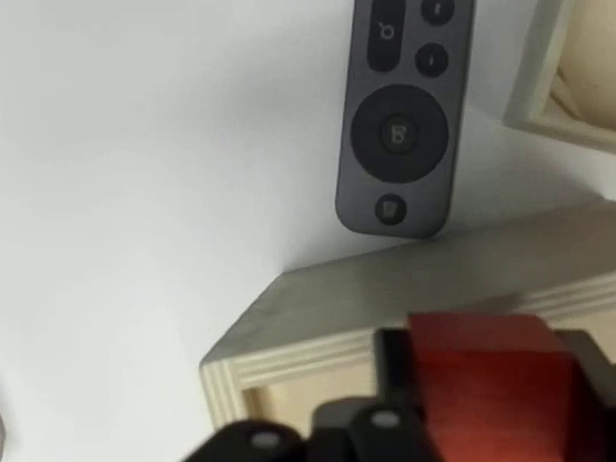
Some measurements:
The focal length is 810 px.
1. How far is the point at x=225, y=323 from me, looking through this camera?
13.8 inches
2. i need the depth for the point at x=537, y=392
5.7 inches
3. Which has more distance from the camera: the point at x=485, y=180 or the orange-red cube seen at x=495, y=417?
the point at x=485, y=180
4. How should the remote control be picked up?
Grip its long sides, avoiding the buttons.
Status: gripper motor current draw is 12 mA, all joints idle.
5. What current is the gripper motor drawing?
12 mA
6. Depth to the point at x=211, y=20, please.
13.3 inches
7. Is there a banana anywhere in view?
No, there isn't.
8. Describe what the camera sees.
A dark grey remote control lies on a white surface between two pale wooden boxes, one partly visible at the upper right and one at the bottom. A blurry red block-like object and black gripper parts are close to the camera at the bottom.
